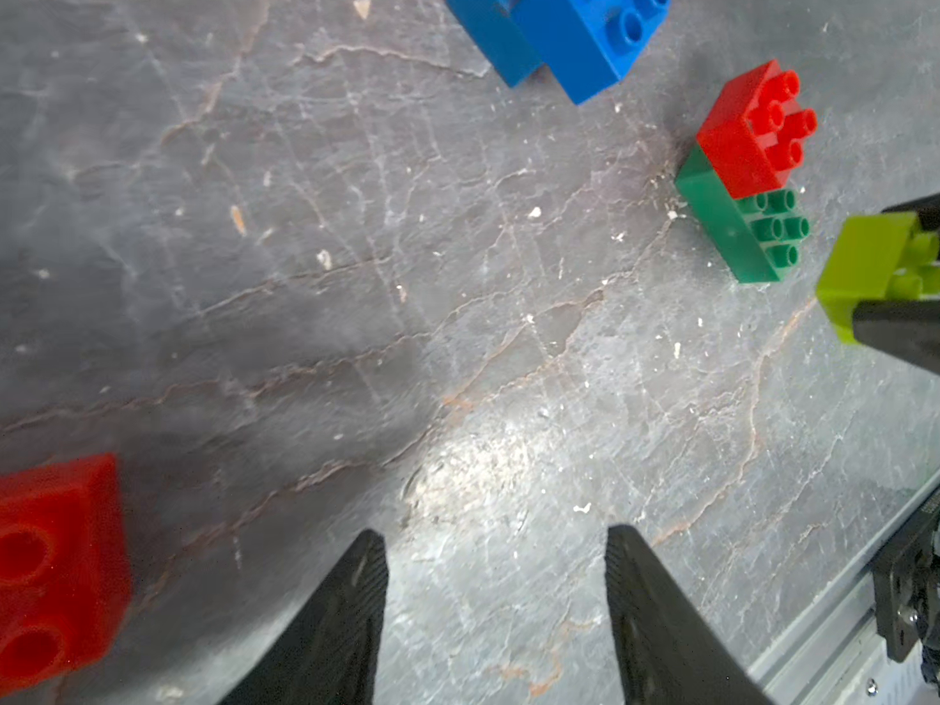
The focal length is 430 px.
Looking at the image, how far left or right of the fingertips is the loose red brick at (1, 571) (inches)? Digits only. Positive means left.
3.2

